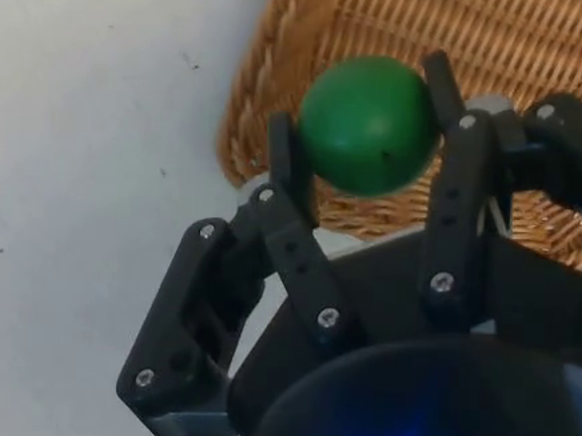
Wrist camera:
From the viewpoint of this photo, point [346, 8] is 37.0 centimeters away.
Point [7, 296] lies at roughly 49.3 centimeters from the camera.
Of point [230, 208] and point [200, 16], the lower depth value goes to point [200, 16].
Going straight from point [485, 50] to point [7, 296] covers 31.2 centimeters.
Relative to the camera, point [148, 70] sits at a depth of 40.2 centimeters.
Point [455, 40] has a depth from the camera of 37.8 centimeters.
